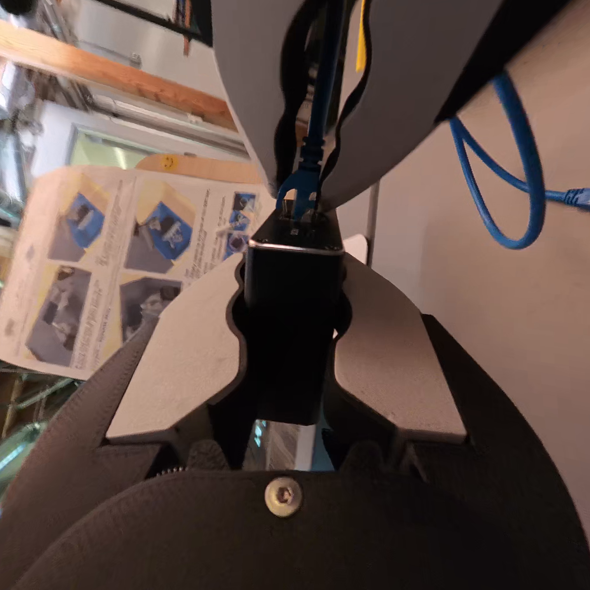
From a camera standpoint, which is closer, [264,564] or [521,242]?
[264,564]

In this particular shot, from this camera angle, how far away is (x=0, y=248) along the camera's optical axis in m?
2.81

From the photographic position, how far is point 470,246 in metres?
0.30

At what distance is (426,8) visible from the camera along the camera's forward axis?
0.214ft

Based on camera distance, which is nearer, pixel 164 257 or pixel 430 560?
pixel 430 560

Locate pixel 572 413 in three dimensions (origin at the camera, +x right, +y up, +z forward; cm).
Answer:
(18.0, -7.6, 20.9)

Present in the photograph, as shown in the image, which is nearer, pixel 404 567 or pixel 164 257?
pixel 404 567

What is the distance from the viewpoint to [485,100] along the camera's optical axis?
12.00 inches

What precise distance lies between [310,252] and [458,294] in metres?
0.27

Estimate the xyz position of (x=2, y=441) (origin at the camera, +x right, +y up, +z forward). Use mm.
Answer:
(-3879, -1918, 4244)

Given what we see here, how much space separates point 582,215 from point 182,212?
16.16 inches

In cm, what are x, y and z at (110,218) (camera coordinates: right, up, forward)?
(-25.0, 10.6, 41.7)

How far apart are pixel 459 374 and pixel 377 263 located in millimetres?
375

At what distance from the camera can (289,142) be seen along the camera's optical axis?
107 millimetres

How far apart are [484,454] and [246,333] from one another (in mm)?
65

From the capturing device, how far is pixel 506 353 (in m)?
0.25

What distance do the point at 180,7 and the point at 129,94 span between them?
0.91m

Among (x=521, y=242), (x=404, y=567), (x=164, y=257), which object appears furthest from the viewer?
(x=164, y=257)

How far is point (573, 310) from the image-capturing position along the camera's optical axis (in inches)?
8.47

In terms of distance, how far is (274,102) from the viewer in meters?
0.09

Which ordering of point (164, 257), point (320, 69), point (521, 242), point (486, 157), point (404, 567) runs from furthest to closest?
1. point (164, 257)
2. point (486, 157)
3. point (521, 242)
4. point (320, 69)
5. point (404, 567)

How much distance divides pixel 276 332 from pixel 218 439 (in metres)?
0.03

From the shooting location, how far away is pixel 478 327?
0.28 meters
